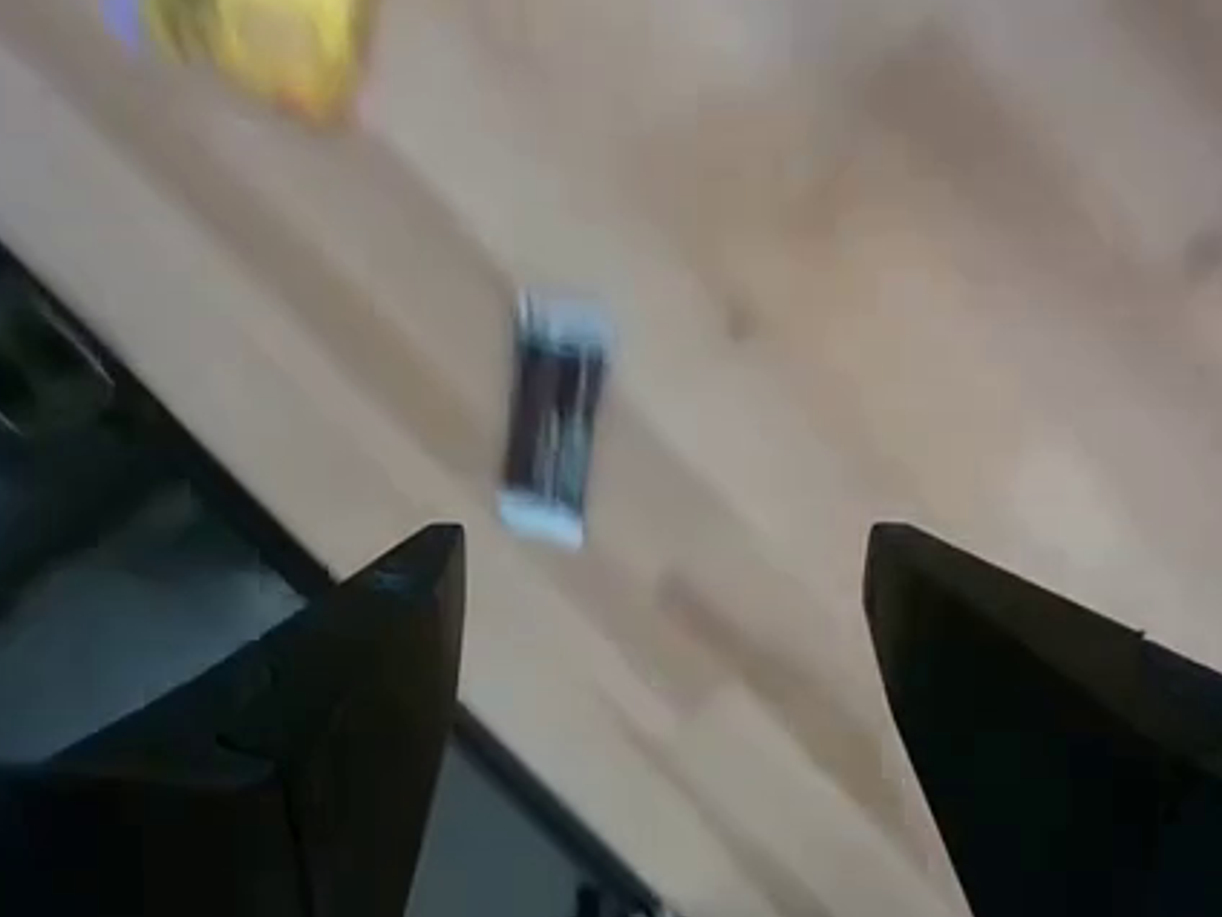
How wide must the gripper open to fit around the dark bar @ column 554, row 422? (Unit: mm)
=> about 29 mm
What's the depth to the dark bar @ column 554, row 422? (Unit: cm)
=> about 30.2 cm
